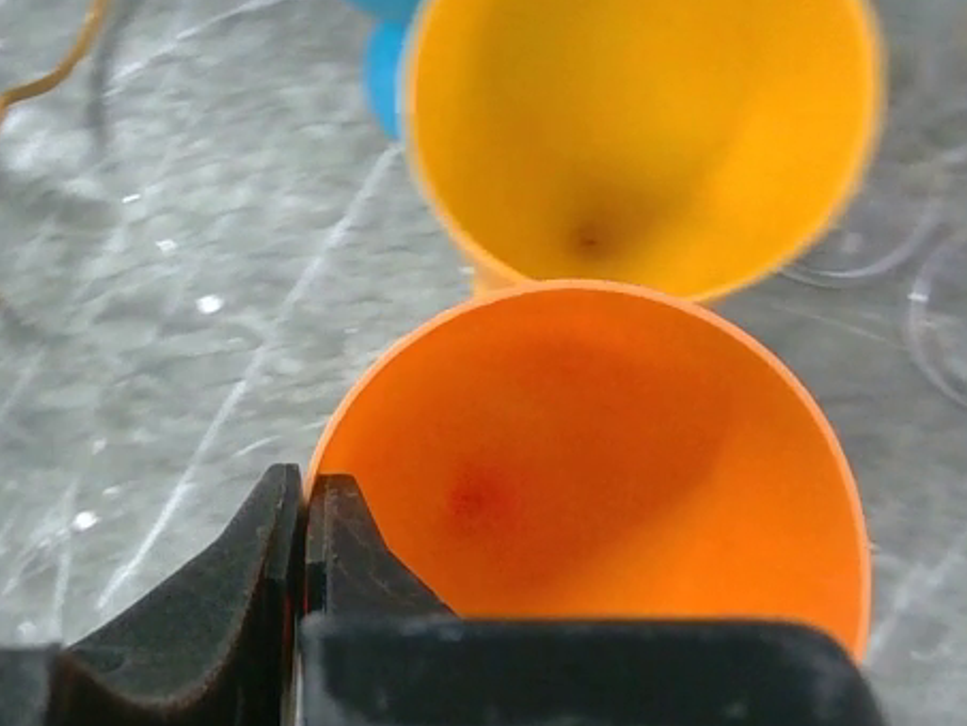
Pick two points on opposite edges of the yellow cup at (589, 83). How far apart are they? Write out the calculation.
Real size ≈ 8.4 cm
Opposite edges: (405, 76), (882, 95)
Size in the image = √((882 − 405)² + (95 − 76)²) = 477 px
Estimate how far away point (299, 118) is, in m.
0.351
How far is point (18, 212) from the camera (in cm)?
36.8
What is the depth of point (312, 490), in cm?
13.5
